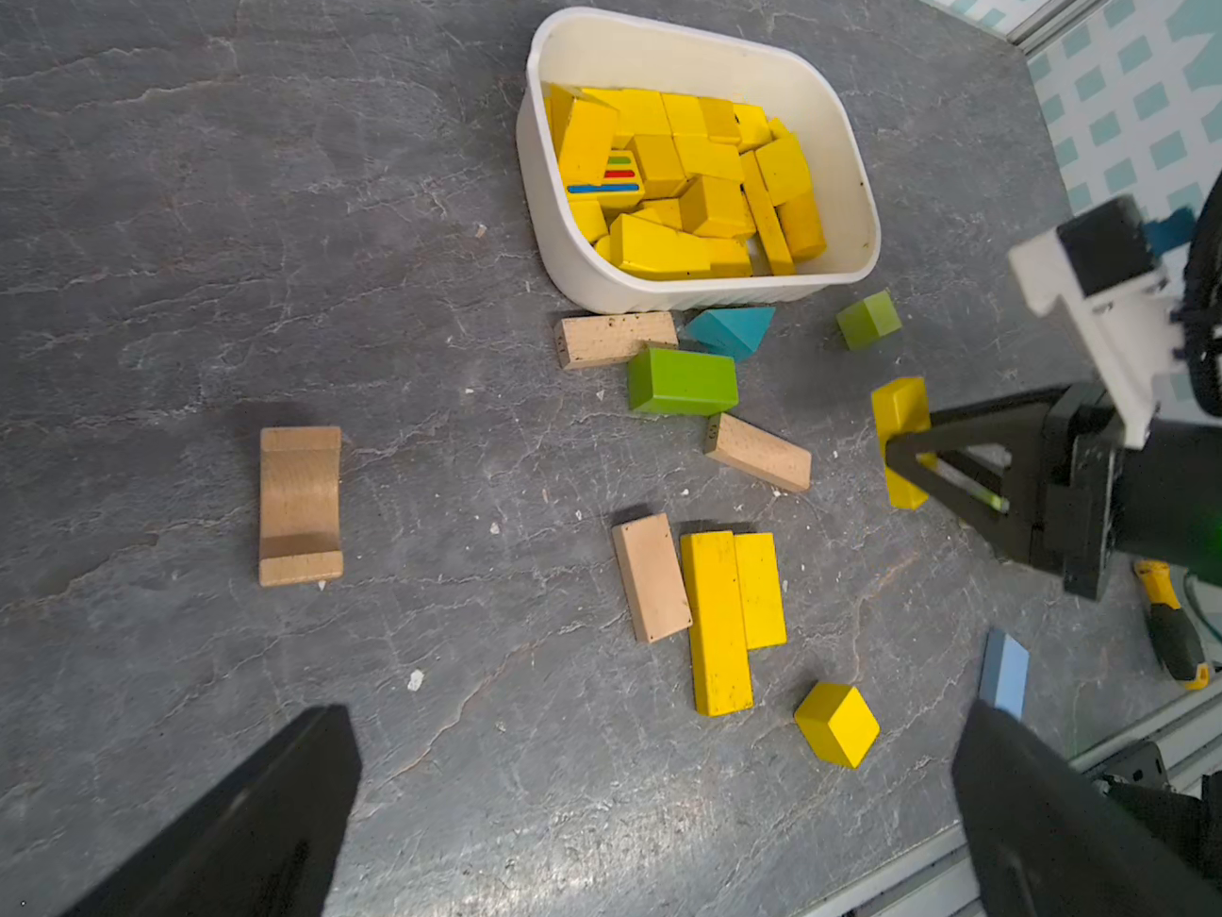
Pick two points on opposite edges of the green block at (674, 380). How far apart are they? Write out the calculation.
Real size ~ 6.5 cm
Edge pixels: (629, 378), (736, 385)
Size in pixels = sqrt((736 - 629)**2 + (385 - 378)**2) = 107 px
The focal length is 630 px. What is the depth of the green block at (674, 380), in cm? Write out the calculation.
Distance from the camera = focal length * real size / size in pixels = 630 * 6.5 / 107 = 38.3 cm
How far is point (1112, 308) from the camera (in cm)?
25.9
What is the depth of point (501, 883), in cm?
27.9
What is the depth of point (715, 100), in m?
0.441
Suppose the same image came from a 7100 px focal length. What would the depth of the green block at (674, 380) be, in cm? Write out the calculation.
Distance from the camera = focal length * real size / size in pixels = 7100 * 6.5 / 107 = 431.3 cm
